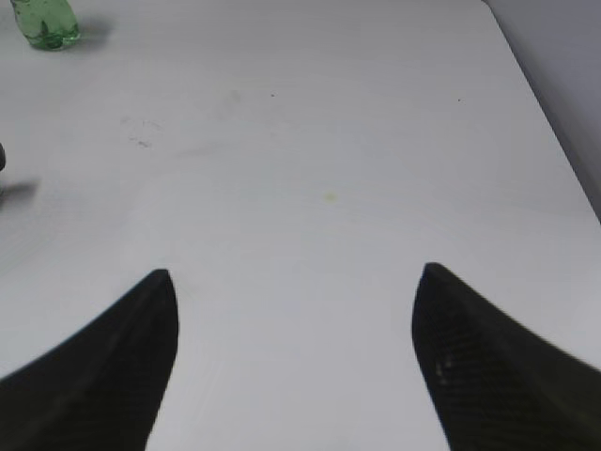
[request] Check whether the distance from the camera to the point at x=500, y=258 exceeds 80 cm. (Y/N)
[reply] N
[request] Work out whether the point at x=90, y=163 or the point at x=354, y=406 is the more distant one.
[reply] the point at x=90, y=163
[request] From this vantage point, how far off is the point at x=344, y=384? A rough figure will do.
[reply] 30 cm
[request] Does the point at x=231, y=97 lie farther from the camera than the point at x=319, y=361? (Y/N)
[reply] Y
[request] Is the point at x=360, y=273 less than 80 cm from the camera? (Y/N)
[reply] Y
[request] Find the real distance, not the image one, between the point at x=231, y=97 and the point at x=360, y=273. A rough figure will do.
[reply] 24 cm
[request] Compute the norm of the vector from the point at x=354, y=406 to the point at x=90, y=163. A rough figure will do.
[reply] 30 cm
